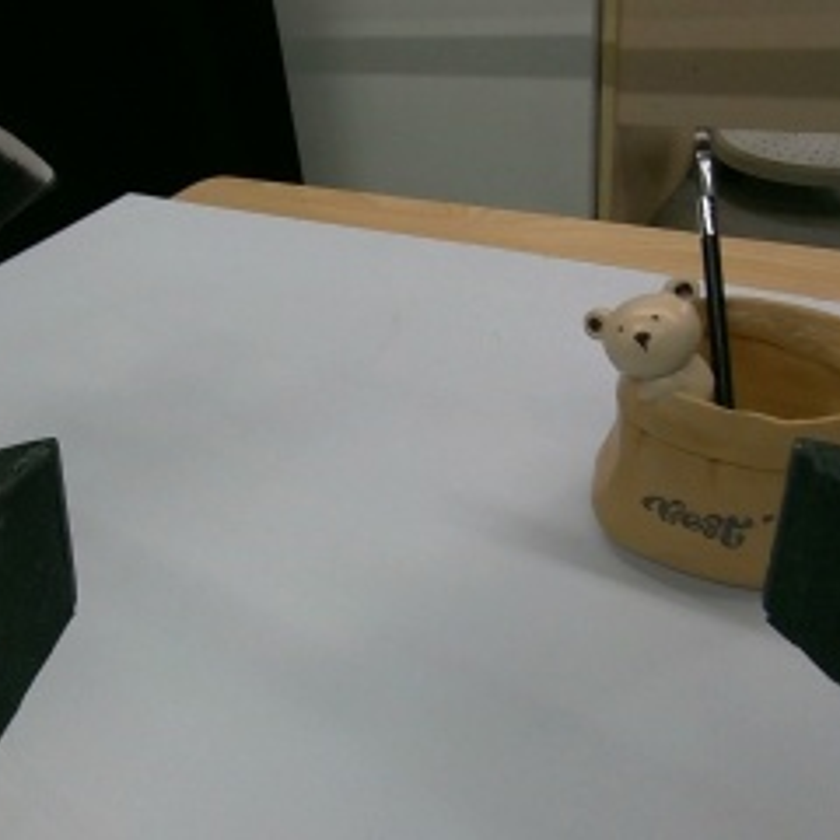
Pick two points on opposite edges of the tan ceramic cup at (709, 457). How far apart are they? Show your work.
True span ~ 9.9 cm
Edge pixels: (640, 554), (814, 312)
Span in the image = sqrt((814 - 640)**2 + (554 - 312)**2) = 298 px
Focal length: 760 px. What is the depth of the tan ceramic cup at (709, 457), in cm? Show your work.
Depth = focal length * true span / span in the image = 760 * 9.9 / 298 = 25.2 cm
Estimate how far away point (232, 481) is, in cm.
35.0
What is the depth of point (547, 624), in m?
0.262
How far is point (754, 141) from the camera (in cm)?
173.4
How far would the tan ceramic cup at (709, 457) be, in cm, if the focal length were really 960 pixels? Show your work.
Depth = focal length * true span / span in the image = 960 * 9.9 / 298 = 31.9 cm
